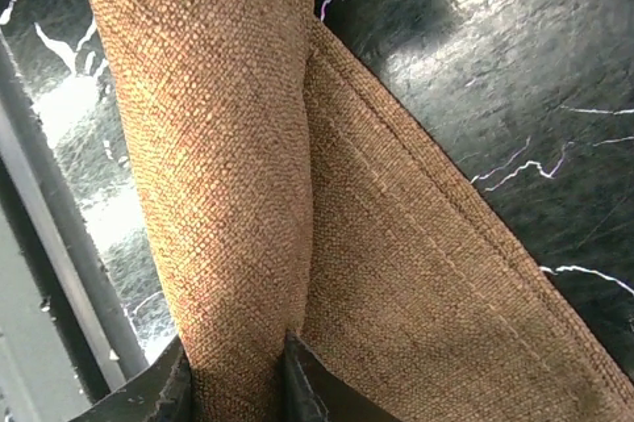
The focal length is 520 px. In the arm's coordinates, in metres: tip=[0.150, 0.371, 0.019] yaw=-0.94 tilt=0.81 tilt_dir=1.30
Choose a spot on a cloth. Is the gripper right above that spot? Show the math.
Cloth: at (308, 212)
Spot straight below the gripper: (259, 330)
Gap right in the image ~ 0.024 m
Gap up in the image ~ 0.040 m
Image right, in the arm's axes = (cos(yaw), sin(yaw)) = (cos(-0.94), sin(-0.94)) = (0.590, -0.808)
Image up, in the arm's axes = (-sin(yaw), cos(yaw)) = (0.808, 0.590)
Move = gap right * image right + gap up * image up = 0.024 * (0.590, -0.808) + 0.040 * (0.808, 0.590) = (0.046, 0.004) m
Target = tip + move = (0.150, 0.371) + (0.046, 0.004) = (0.196, 0.375) m
Distance to move = sqrt(0.046**2 + 0.004**2) = 0.046 m
Lined up (within 0.02 m)? 0.046 >= 0.02, so no
